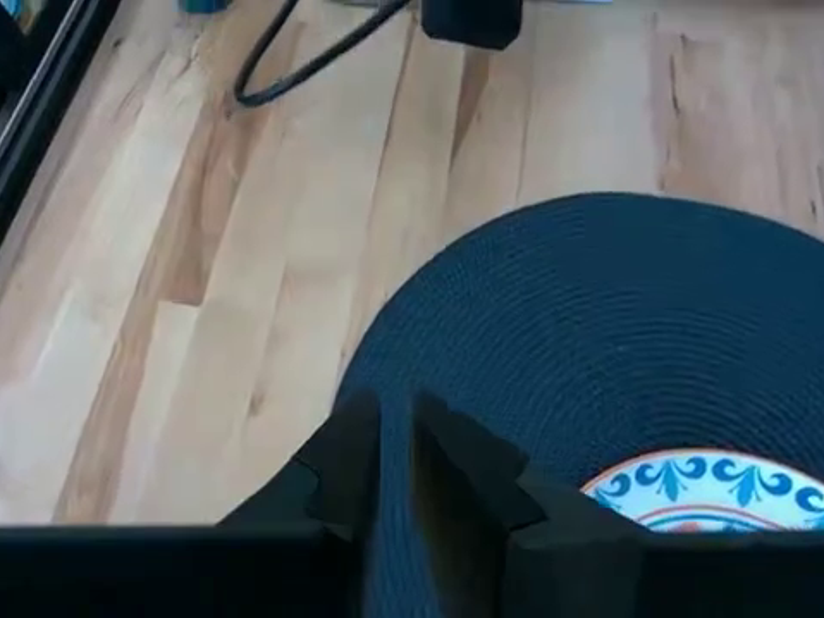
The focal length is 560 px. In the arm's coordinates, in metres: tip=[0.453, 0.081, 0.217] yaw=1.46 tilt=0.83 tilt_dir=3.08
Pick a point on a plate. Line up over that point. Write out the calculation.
Plate: at (694, 489)
Spot straight below the gripper: (387, 531)
Gap right in the image: about 0.154 m
Gap up in the image: about 0.016 m
Image right, in the arm's axes = (cos(yaw), sin(yaw)) = (cos(1.46), sin(1.46)) = (0.111, 0.994)
Image up, in the arm's axes = (-sin(yaw), cos(yaw)) = (-0.994, 0.111)
Move = gap right * image right + gap up * image up = 0.154 * (0.111, 0.994) + 0.016 * (-0.994, 0.111) = (0.001, 0.155) m
Target = tip + move = (0.453, 0.081) + (0.001, 0.155) = (0.454, 0.236) m
Length of the move = sqrt(0.001^2 + 0.155^2) = 0.155 m
Already lined up (within 0.02 m)? 0.155 >= 0.02, so no
